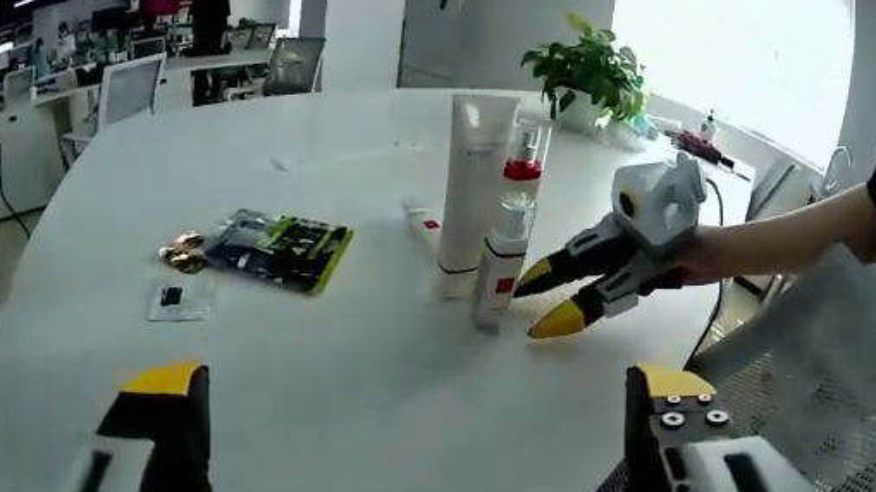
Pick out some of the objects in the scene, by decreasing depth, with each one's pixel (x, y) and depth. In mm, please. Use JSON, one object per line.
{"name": "gray mesh chair", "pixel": [262, 35], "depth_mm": 3205}
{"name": "gray mesh chair", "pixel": [241, 36], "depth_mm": 3139}
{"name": "computer monitor", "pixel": [147, 47], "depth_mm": 2806}
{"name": "gray mesh chair", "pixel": [295, 62], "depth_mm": 2051}
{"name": "green potted plant", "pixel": [589, 79], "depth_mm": 918}
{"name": "small white tube", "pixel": [419, 217], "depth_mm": 447}
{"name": "gold metallic object", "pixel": [183, 253], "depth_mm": 330}
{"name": "clear bottle with red", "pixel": [527, 152], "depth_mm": 299}
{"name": "small white tube", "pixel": [505, 246], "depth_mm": 261}
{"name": "white squeeze tube", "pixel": [481, 124], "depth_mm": 260}

